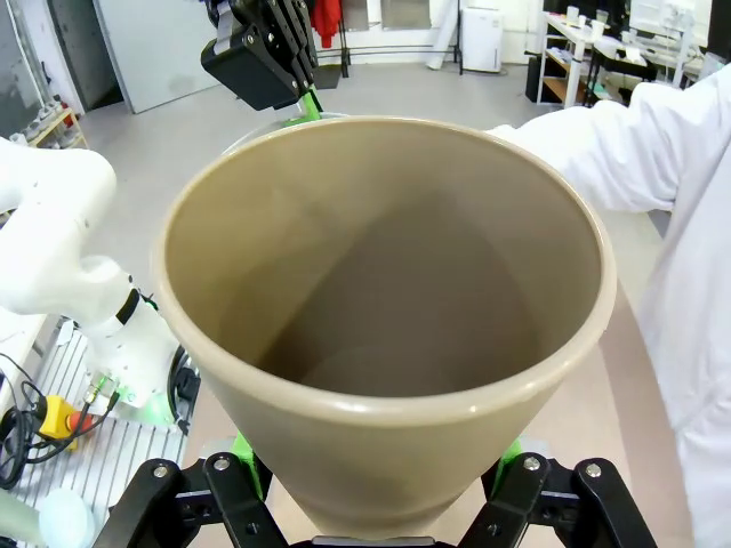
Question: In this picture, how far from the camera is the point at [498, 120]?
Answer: Roughly 102.6 in

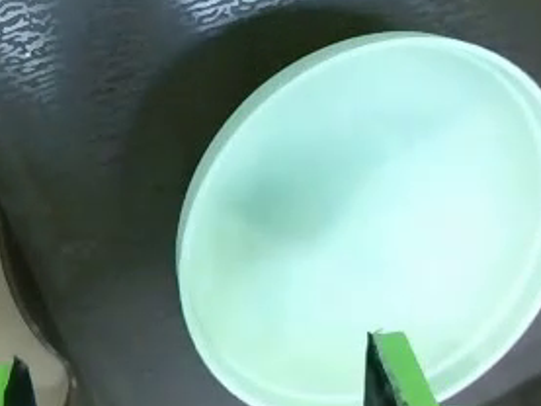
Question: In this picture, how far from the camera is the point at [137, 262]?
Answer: Roughly 8.9 in

